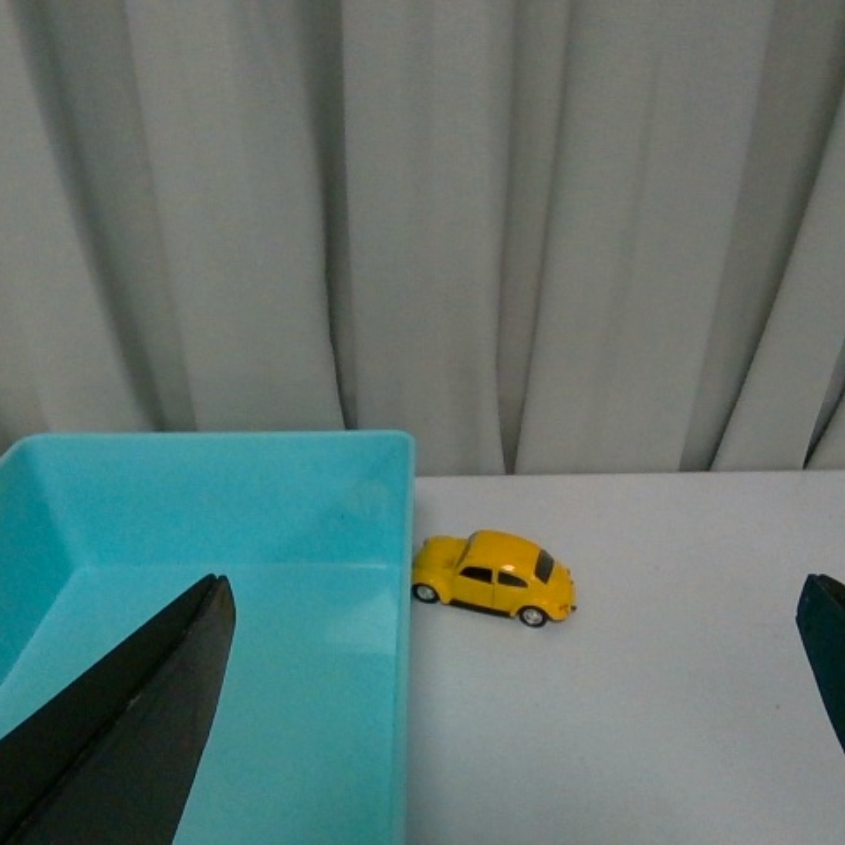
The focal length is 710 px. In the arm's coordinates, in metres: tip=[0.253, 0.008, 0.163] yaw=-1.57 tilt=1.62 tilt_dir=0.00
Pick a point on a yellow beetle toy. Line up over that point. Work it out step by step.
Yellow beetle toy: at (495, 578)
Going straight down, the gripper lands: below the picture
Error right in the picture ≈ 0.030 m
Error up in the picture ≈ 0.258 m
Picture right, in the arm's axes = (cos(yaw), sin(yaw)) = (cos(-1.57), sin(-1.57)) = (0.001, -1.000)
Picture up, in the arm's axes = (-sin(yaw), cos(yaw)) = (1.000, 0.001)
Move = error right × picture right + error up × picture up = 0.030 × (0.001, -1.000) + 0.258 × (1.000, 0.001) = (0.258, -0.030) m
New position = tip + move = (0.253, 0.008) + (0.258, -0.030) = (0.511, -0.022) m
Length of the move = √(0.258² + (-0.030)²) = 0.260 m
Lined up to begin with (within 0.02 m)? 0.260 ≥ 0.02, so no
